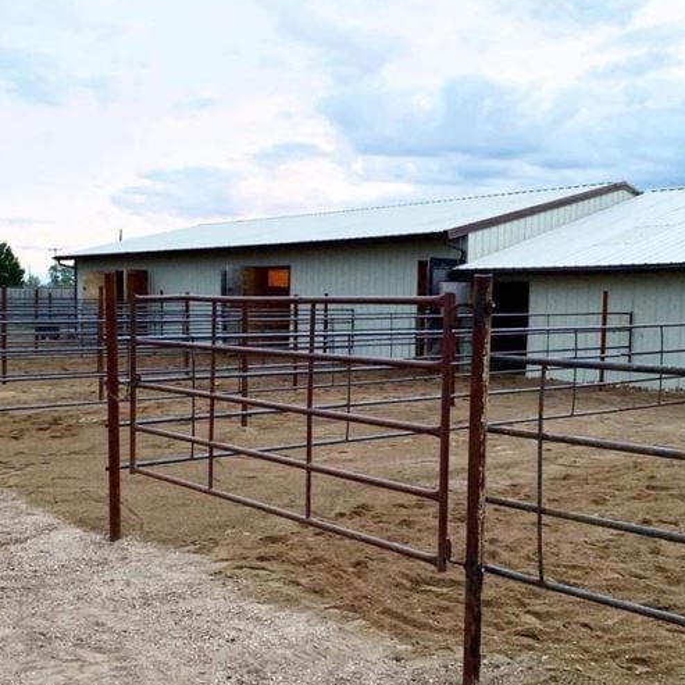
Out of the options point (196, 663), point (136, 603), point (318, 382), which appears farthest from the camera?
point (318, 382)

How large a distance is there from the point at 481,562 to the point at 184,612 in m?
1.46

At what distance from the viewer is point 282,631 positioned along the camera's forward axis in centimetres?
385

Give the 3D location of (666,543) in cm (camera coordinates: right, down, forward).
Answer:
(176, 110, 515)

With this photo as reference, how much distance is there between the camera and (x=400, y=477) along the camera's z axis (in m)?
7.12

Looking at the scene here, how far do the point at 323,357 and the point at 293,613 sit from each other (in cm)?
114

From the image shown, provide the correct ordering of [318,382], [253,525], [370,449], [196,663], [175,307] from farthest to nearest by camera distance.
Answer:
[175,307]
[318,382]
[370,449]
[253,525]
[196,663]

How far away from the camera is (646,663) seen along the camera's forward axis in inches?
139

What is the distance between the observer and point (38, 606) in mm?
4107

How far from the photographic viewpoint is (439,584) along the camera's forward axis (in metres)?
4.44

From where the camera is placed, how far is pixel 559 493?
6.42 meters

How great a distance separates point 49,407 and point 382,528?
231 inches

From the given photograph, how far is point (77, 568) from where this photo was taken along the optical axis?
468cm

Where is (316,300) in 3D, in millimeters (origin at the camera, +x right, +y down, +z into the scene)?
(-145, -226, 5139)

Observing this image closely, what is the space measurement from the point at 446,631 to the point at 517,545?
4.27 ft

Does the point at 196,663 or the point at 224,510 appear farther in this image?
the point at 224,510

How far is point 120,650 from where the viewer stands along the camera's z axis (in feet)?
11.9

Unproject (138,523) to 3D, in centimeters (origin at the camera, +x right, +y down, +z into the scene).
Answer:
(-123, 108, 557)

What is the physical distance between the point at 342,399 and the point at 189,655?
25.5 ft

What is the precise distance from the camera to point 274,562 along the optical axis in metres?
4.83

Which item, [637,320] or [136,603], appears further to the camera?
[637,320]

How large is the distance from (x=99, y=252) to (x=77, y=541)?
21854 millimetres

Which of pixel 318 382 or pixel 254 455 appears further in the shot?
pixel 318 382
